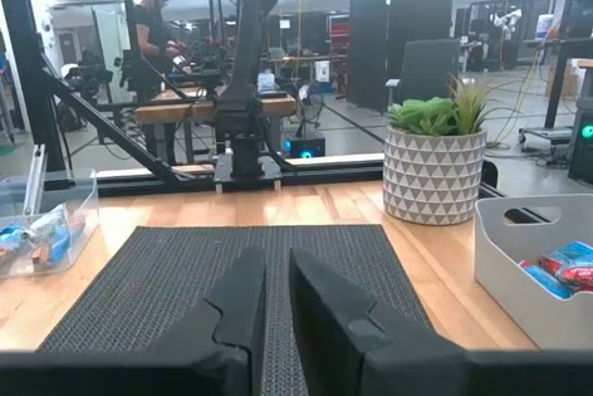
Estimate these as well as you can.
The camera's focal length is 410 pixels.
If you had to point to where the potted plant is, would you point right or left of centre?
right

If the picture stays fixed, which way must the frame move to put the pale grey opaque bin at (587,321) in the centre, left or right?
right

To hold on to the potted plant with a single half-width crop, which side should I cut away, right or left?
left

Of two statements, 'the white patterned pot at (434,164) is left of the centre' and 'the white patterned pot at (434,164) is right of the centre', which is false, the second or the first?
the first

